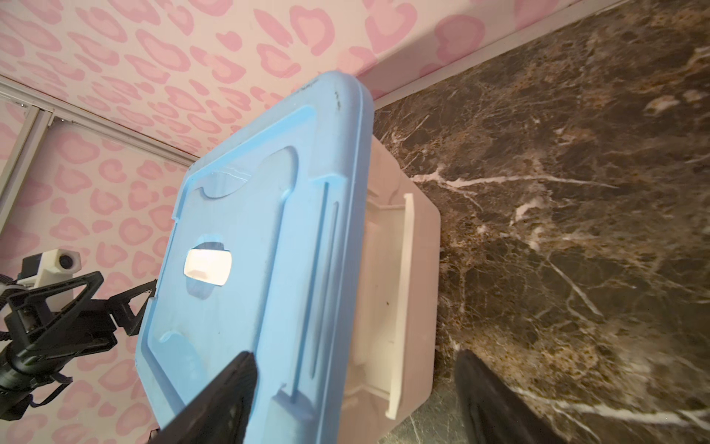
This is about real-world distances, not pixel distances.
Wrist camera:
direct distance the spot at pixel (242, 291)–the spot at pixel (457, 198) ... 22.1 centimeters
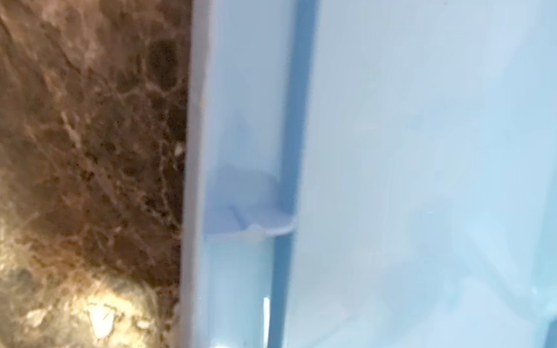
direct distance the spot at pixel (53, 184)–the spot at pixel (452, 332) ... 12.0 centimeters
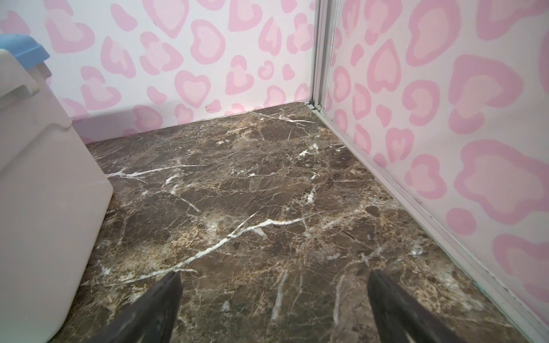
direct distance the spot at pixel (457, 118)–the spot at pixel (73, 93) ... 62.9 centimeters
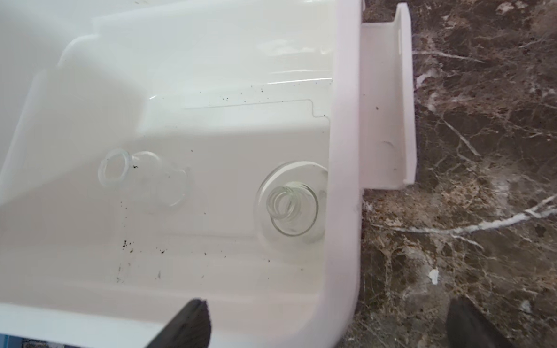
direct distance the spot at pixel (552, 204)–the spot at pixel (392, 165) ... 18.7 centimeters
